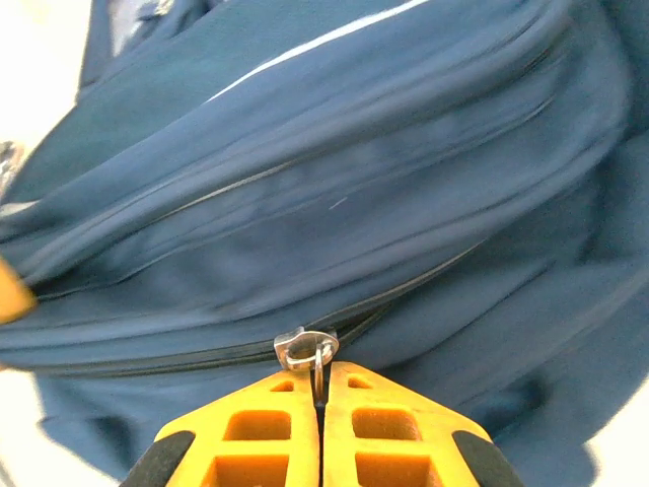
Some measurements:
- how far is it the spot at pixel (472, 163) to the spot at pixel (218, 174)
(1) 4 cm
(2) 3 cm
(3) 6 cm
- 3
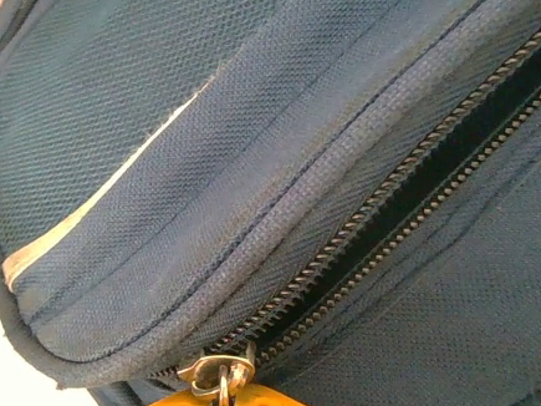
- how far is it the spot at pixel (199, 279) to the spot at pixel (310, 239)
(1) 4 cm
(2) 2 cm
- 2
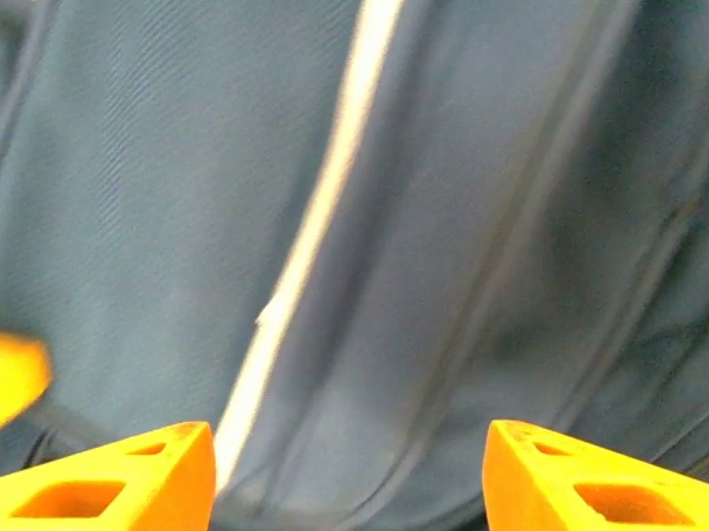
- how far is it the spot at pixel (242, 445) to the spot at pixel (56, 314)
(1) 4 cm
(2) 3 cm
(3) 7 cm
- 3
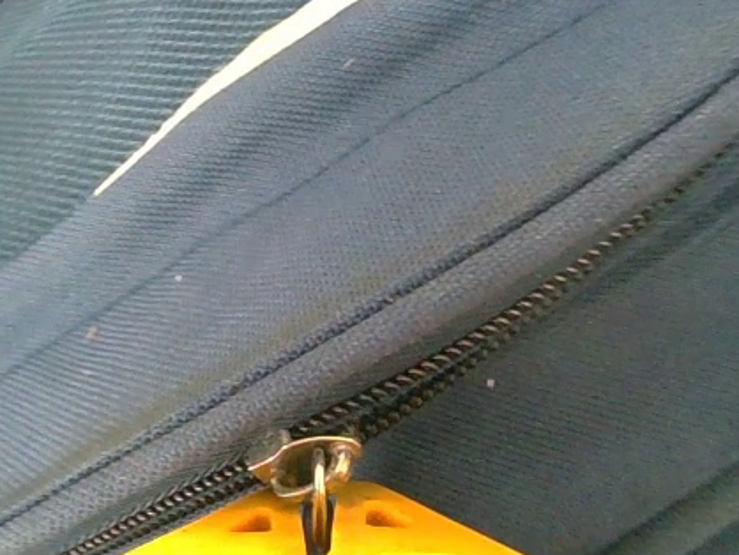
- how far is it the spot at pixel (365, 177) to the spot at pixel (708, 39)
(1) 4 cm
(2) 3 cm
- 1
